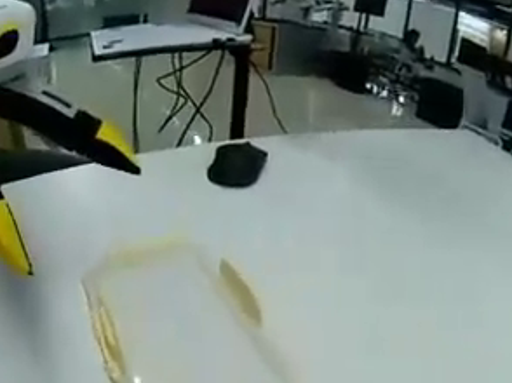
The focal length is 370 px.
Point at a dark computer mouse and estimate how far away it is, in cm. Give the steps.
Position in the image: (237, 166)
Edge pixels: (214, 155), (258, 175)
Size in pixels = sqrt((258 - 214)^2 + (175 - 155)^2) = 48 px
Physical size: about 5.9 cm
Depth = focal length * physical size / size in pixels = 370 * 5.9 / 48 = 45.5 cm
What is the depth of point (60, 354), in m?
0.24
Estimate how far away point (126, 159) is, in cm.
27.0
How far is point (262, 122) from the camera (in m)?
2.58
